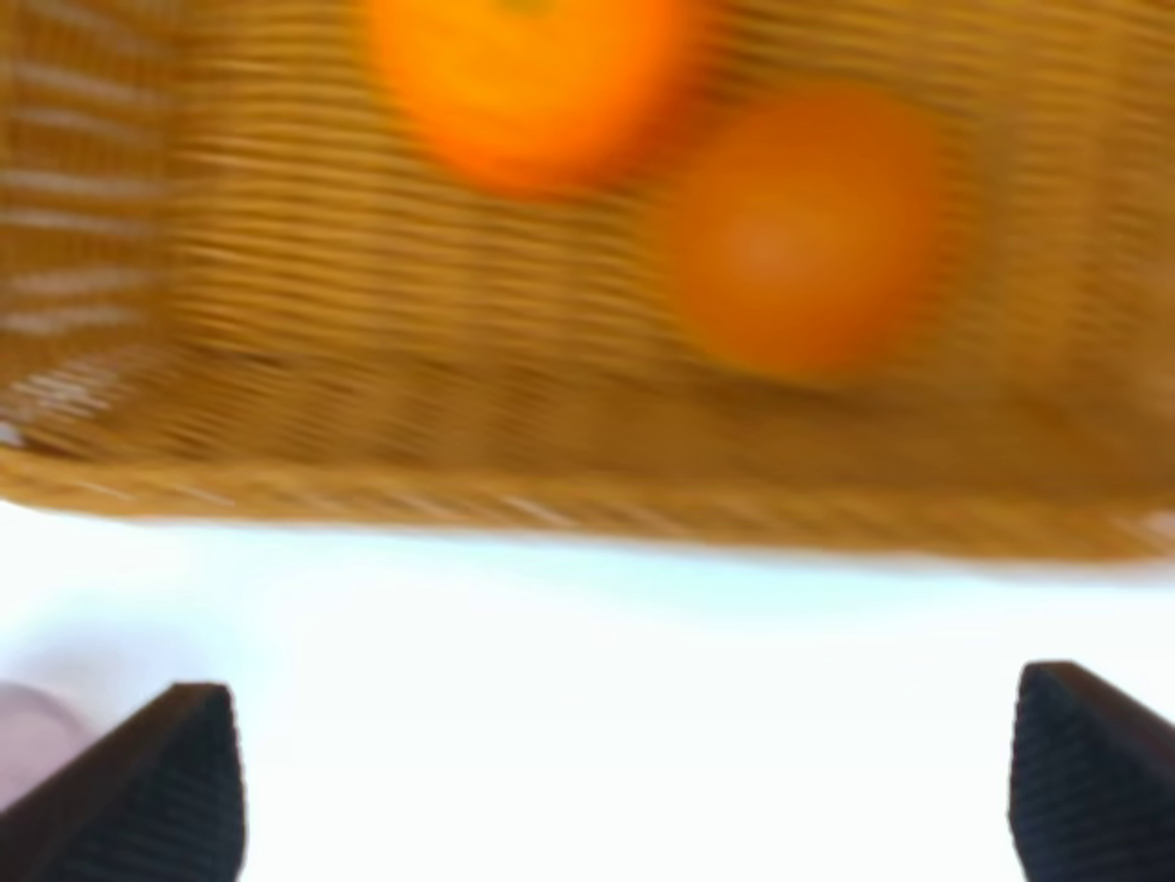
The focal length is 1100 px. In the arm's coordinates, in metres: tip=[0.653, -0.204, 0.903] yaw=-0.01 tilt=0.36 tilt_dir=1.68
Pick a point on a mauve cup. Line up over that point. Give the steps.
Mauve cup: pixel (43, 735)
Spot straight below the gripper: (630, 536)
Error right in the picture ≈ -0.159 m
Error up in the picture ≈ -0.053 m
Picture right, in the arm's axes = (cos(yaw), sin(yaw)) = (cos(-0.01), sin(-0.01)) = (1.000, -0.010)
Picture up, in the arm's axes = (-sin(yaw), cos(yaw)) = (0.010, 1.000)
Move = error right * picture right + error up * picture up = -0.159 * (1.000, -0.010) + (-0.053) * (0.010, 1.000) = (-0.160, -0.051) m
Goal = tip + move = (0.653, -0.204) + (-0.160, -0.051) = (0.493, -0.255) m
Distance to move = sqrt((-0.160)^2 + (-0.051)^2) = 0.168 m
Lined up to begin with (within 0.02 m)? 0.168 >= 0.02, so no
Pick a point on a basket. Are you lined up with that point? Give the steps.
Basket: pixel (267, 320)
Spot straight below the gripper: (630, 536)
Error right in the picture ≈ -0.097 m
Error up in the picture ≈ 0.059 m
Picture right, in the arm's axes = (cos(yaw), sin(yaw)) = (cos(-0.01), sin(-0.01)) = (1.000, -0.010)
Picture up, in the arm's axes = (-sin(yaw), cos(yaw)) = (0.010, 1.000)
Move = error right * picture right + error up * picture up = -0.097 * (1.000, -0.010) + 0.059 * (0.010, 1.000) = (-0.096, 0.060) m
Goal = tip + move = (0.653, -0.204) + (-0.096, 0.060) = (0.557, -0.144) m
Distance to move = sqrt((-0.096)^2 + 0.060^2) = 0.113 m
Lined up (within 0.02 m)? 0.113 >= 0.02, so no
